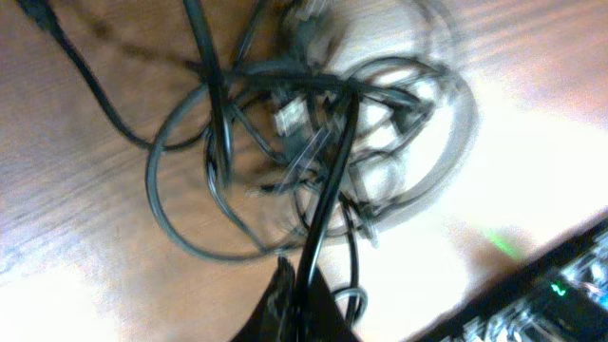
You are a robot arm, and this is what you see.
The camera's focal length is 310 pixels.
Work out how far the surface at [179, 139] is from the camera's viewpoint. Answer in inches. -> 5.4
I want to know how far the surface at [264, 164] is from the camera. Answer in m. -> 0.162
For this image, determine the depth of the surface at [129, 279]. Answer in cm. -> 16.2
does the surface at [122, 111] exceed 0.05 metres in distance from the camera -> yes
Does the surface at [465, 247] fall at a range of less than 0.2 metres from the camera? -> no
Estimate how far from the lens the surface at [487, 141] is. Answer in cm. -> 23.2
